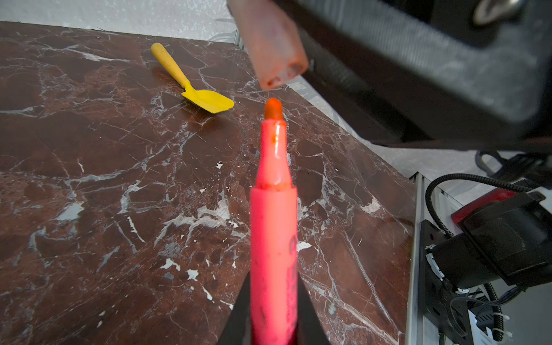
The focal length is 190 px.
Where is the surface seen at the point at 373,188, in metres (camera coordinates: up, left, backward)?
(-0.033, -0.209, -0.414)

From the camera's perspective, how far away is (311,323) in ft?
0.20

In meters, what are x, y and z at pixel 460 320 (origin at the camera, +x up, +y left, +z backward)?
(-0.185, -0.246, -0.257)

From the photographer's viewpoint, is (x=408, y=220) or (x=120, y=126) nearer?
(x=120, y=126)

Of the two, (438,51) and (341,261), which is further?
(341,261)

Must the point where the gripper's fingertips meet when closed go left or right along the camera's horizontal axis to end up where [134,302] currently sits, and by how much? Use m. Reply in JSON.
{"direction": "left", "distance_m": 0.113}

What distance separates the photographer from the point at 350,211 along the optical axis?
13.15 inches

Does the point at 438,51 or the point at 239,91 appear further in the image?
the point at 239,91

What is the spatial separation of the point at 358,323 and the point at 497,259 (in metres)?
0.19

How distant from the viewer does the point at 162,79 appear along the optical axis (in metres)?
0.37

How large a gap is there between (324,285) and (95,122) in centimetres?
34.6

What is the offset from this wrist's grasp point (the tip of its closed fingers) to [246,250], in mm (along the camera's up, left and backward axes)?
(-33, 32, -126)

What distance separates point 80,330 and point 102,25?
0.55 m

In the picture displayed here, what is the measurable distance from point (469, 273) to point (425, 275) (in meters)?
0.05

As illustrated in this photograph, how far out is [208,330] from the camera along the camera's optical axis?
163 millimetres

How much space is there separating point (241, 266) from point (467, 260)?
313 millimetres

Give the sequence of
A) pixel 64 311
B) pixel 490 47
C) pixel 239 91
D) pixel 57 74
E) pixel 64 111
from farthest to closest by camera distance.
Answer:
1. pixel 239 91
2. pixel 57 74
3. pixel 64 111
4. pixel 64 311
5. pixel 490 47

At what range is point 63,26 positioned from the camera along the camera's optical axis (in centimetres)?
35.3

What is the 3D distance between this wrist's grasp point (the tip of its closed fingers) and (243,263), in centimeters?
12.7

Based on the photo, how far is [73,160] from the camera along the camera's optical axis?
0.21m

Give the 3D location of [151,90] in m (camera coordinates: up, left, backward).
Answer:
(0.132, 0.215, -0.337)

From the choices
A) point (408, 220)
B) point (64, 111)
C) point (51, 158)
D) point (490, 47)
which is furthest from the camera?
point (408, 220)

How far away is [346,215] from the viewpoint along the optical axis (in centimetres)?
32.4

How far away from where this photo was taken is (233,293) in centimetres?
18.8

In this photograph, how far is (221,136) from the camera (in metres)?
0.33

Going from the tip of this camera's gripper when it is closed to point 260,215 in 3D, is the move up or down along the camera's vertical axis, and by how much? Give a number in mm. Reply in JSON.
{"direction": "up", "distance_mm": 39}

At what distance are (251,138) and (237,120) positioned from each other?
0.05 m
